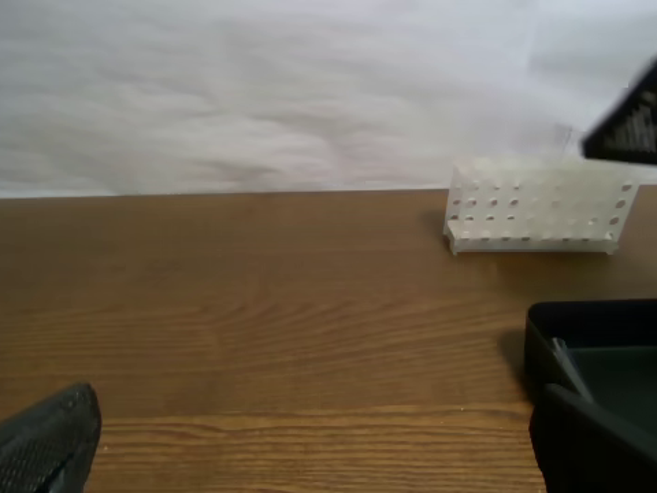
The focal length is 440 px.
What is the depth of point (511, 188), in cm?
45.3
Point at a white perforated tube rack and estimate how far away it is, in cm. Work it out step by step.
Location: (538, 206)
Edge pixels: (448, 206), (631, 204)
Apparent size = √((631 − 448)² + (206 − 204)²) = 183 px
Physical size ≈ 18.7 cm
Distance from the camera = focal length × physical size ÷ apparent size = 440 × 18.7 ÷ 183 = 45.0 cm
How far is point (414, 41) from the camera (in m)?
0.542
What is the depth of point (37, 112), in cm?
57.6
